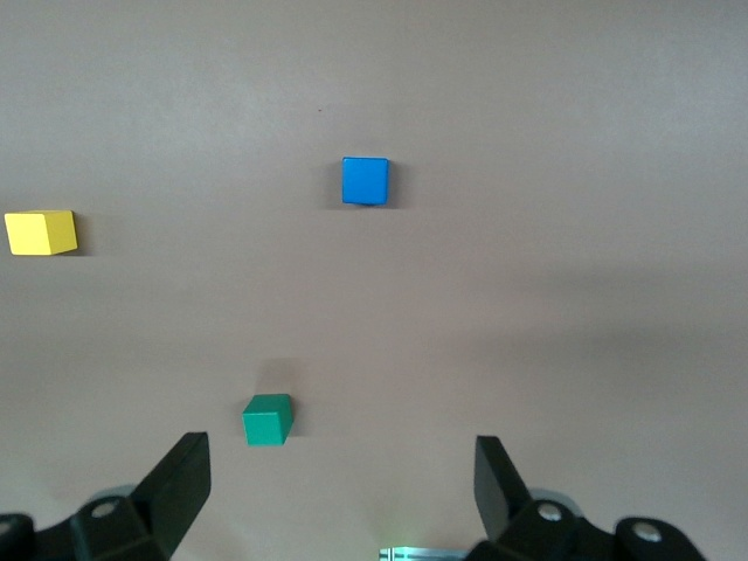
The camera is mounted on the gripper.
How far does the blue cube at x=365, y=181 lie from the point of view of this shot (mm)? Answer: 498 mm
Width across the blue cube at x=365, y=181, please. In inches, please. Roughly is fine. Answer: 2 in
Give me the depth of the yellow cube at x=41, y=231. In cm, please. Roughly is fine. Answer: 53 cm
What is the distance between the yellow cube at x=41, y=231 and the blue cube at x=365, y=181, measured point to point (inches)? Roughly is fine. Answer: 15 in
